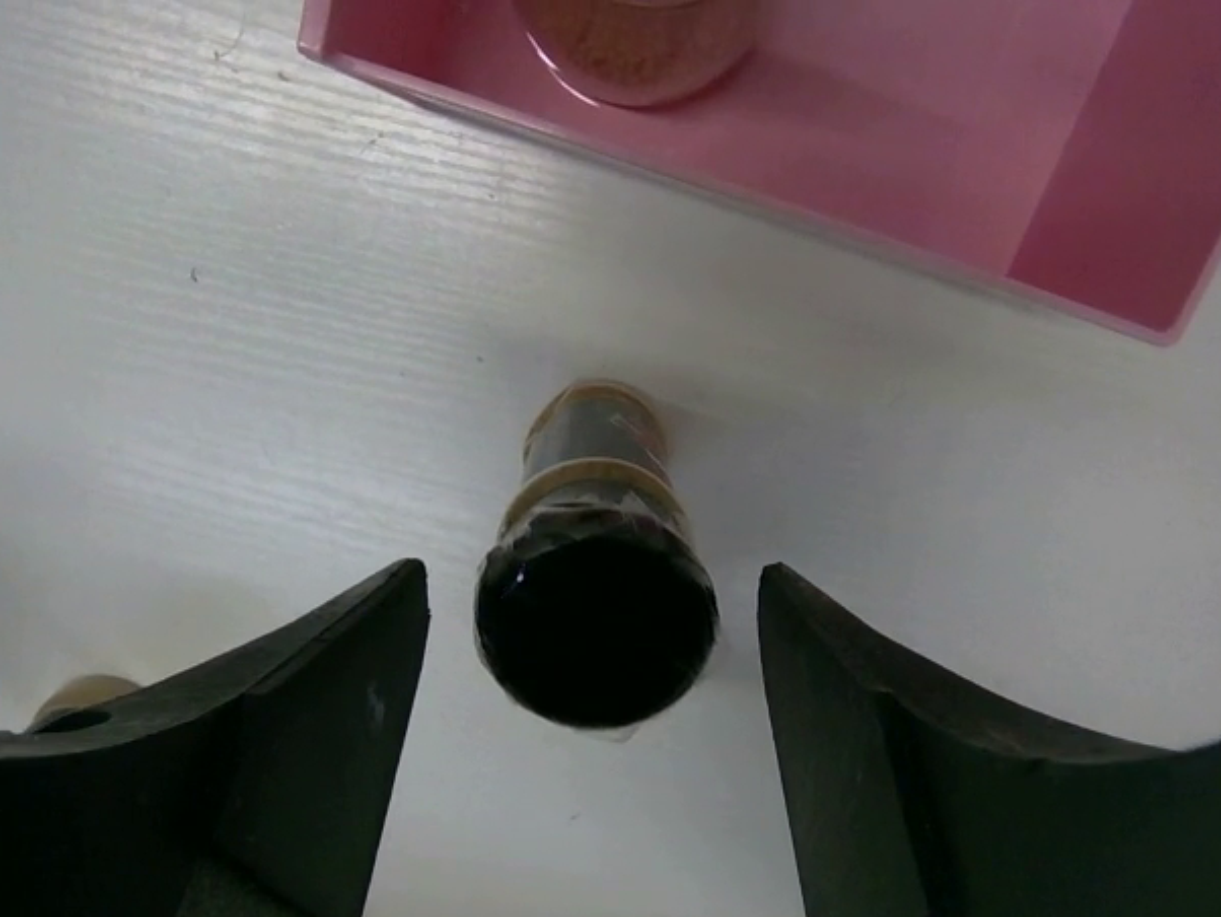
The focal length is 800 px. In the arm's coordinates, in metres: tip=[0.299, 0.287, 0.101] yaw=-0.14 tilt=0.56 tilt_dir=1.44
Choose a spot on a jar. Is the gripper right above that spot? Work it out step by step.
Jar: pixel (597, 609)
Going straight down, the gripper lands at: (589, 581)
Offset right in the image: about 0.003 m
Offset up in the image: about 0.003 m
Image right, in the arm's axes = (cos(yaw), sin(yaw)) = (cos(-0.14), sin(-0.14)) = (0.990, -0.140)
Image up, in the arm's axes = (-sin(yaw), cos(yaw)) = (0.140, 0.990)
Move = offset right * image right + offset up * image up = 0.003 * (0.990, -0.140) + 0.003 * (0.140, 0.990) = (0.003, 0.003) m
Goal = tip + move = (0.299, 0.287) + (0.003, 0.003) = (0.302, 0.290) m
Length of the move = sqrt(0.003^2 + 0.003^2) = 0.004 m
Lined up (within 0.02 m)? 0.004 < 0.02, so yes
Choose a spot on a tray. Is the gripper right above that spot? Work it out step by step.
Tray: pixel (907, 140)
Going straight down, the gripper lands at: (589, 581)
Offset right in the image: about 0.078 m
Offset up in the image: about 0.085 m
Image right, in the arm's axes = (cos(yaw), sin(yaw)) = (cos(-0.14), sin(-0.14)) = (0.990, -0.140)
Image up, in the arm's axes = (-sin(yaw), cos(yaw)) = (0.140, 0.990)
Move = offset right * image right + offset up * image up = 0.078 * (0.990, -0.140) + 0.085 * (0.140, 0.990) = (0.089, 0.073) m
Goal = tip + move = (0.299, 0.287) + (0.089, 0.073) = (0.388, 0.360) m
Length of the move = sqrt(0.089^2 + 0.073^2) = 0.115 m
Lined up (within 0.02 m)? 0.115 >= 0.02, so no
